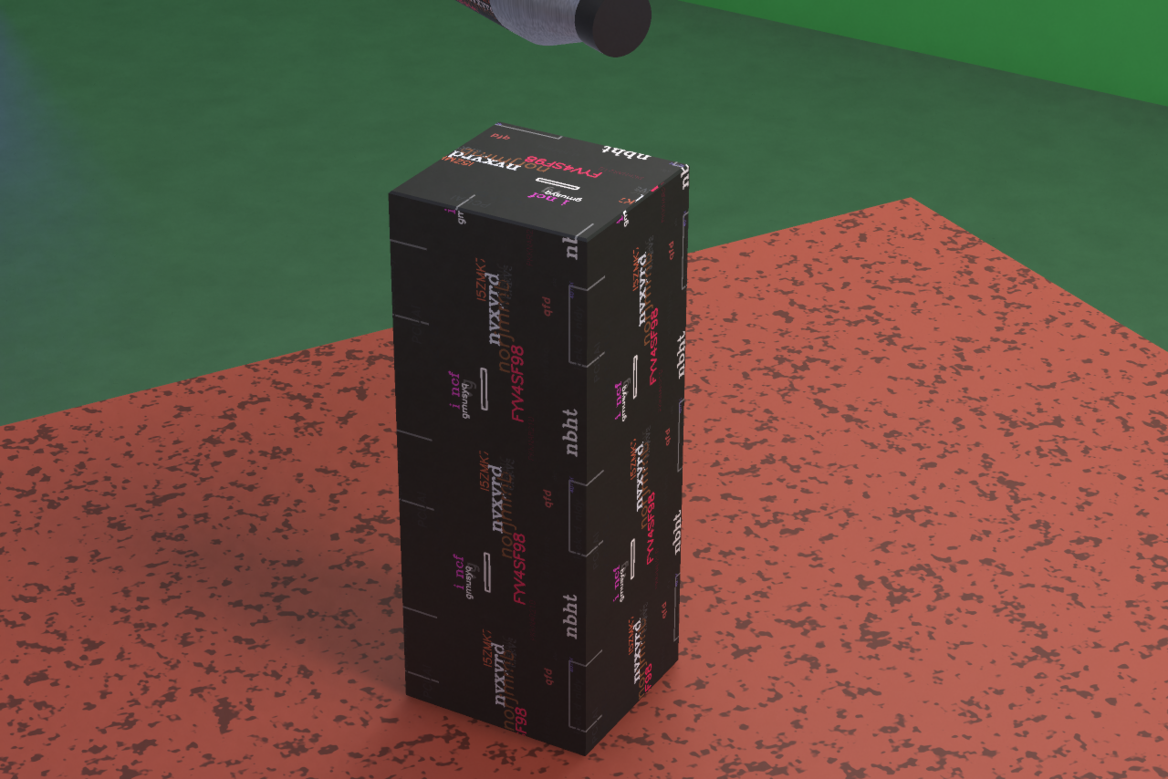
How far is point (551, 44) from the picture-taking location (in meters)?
1.144

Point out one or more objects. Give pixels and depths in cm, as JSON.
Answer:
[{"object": "box", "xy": [540, 429], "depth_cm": 87.1}]

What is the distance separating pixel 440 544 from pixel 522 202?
0.431 ft

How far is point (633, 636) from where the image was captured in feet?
3.065

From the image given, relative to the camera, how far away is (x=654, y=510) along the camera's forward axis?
36.38 inches

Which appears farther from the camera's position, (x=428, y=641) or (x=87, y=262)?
(x=87, y=262)

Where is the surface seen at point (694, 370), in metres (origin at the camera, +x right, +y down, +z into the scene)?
(0.049, -0.008, 1.174)

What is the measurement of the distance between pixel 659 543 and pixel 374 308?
1.986 metres

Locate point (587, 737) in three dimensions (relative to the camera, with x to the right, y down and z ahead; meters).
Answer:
(0.001, 0.120, 0.920)

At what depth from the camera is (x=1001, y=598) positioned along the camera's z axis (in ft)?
3.323

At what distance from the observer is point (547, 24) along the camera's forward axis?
1.124 meters

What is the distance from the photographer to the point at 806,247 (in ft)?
4.216

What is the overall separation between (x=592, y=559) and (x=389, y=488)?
0.695ft

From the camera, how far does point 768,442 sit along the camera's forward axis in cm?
111.8

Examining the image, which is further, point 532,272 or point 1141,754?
point 1141,754

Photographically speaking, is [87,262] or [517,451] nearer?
[517,451]

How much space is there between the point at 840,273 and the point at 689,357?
0.371 feet

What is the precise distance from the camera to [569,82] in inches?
136.83
